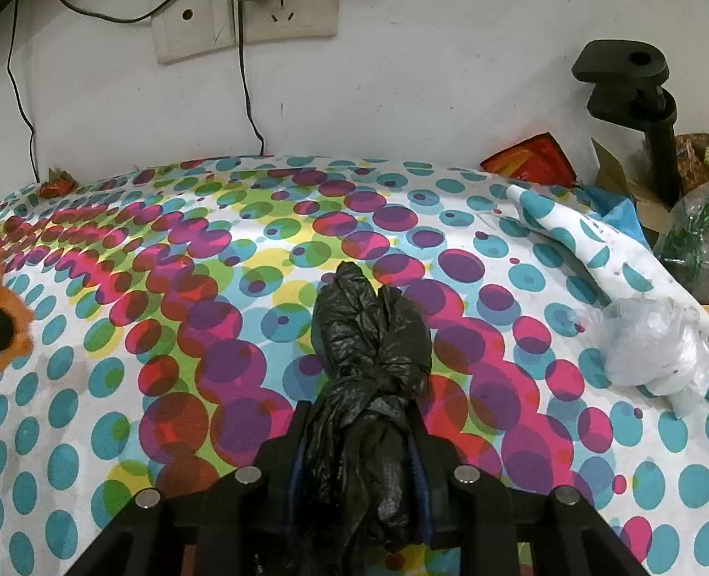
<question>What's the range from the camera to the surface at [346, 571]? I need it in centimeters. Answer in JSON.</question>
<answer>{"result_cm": 6.4}</answer>
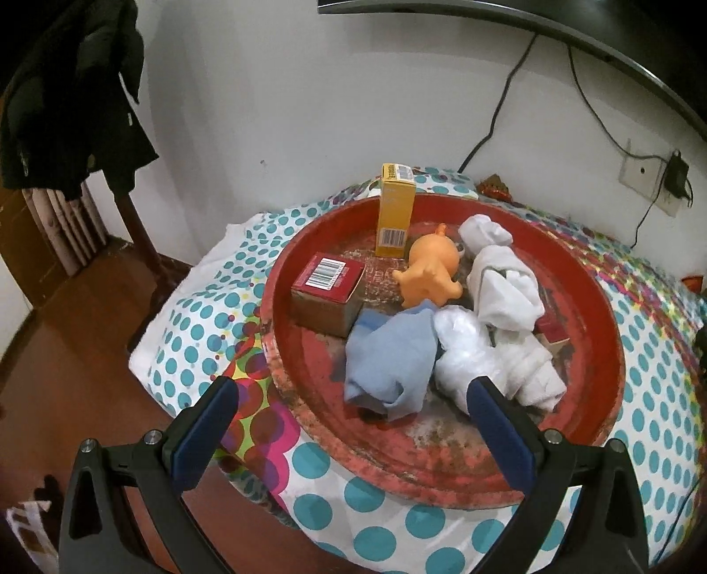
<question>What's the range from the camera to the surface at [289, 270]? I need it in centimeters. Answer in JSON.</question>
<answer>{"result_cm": 22.9}</answer>
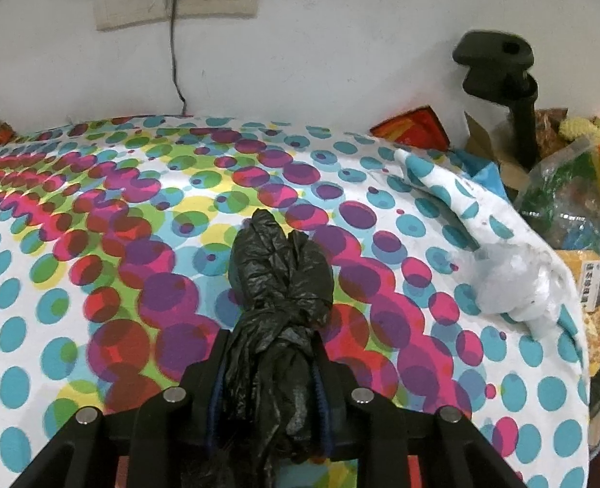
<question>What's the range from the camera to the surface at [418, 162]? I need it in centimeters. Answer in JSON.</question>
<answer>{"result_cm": 21.8}</answer>
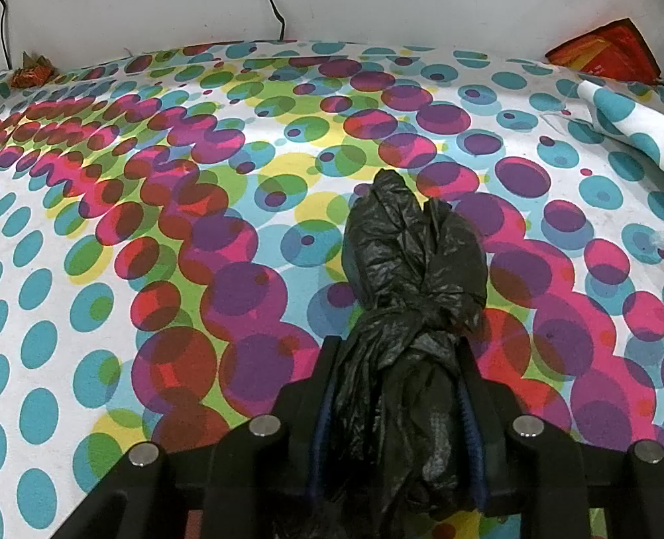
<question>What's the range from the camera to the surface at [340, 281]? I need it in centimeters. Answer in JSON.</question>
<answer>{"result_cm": 15.1}</answer>
